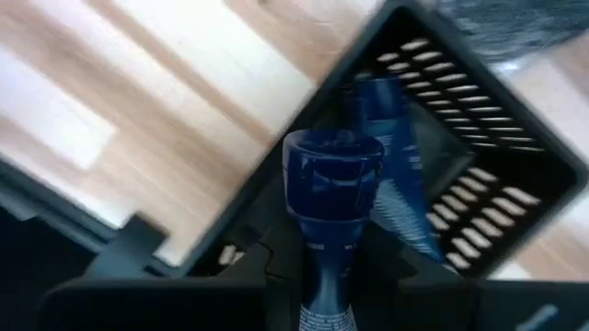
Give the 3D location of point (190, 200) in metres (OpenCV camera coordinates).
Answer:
(-0.061, 0.020, 0.173)

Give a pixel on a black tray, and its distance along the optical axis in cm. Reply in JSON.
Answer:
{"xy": [461, 165], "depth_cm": 16.9}

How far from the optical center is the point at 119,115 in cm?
15.8

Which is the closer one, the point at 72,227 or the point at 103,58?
the point at 103,58

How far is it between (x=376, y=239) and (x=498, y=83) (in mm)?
84

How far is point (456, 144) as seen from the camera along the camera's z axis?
0.544ft

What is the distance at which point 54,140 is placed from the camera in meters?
0.161

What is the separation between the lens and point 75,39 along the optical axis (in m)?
0.146

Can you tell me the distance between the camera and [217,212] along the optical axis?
0.578ft

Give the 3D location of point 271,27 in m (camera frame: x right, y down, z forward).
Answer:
(-0.012, -0.070, 0.147)

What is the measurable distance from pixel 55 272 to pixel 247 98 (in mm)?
161

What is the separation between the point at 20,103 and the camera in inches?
6.08

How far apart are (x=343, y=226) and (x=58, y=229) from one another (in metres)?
0.184

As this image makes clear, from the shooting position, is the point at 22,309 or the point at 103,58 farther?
the point at 22,309

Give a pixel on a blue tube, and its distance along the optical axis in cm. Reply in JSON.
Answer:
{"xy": [329, 211], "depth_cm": 7.2}

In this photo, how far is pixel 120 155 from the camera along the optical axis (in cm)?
16.4

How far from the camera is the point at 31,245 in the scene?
0.177 m

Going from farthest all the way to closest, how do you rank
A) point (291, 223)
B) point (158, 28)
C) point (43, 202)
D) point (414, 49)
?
point (43, 202) → point (158, 28) → point (414, 49) → point (291, 223)

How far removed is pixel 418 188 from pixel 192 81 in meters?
0.125
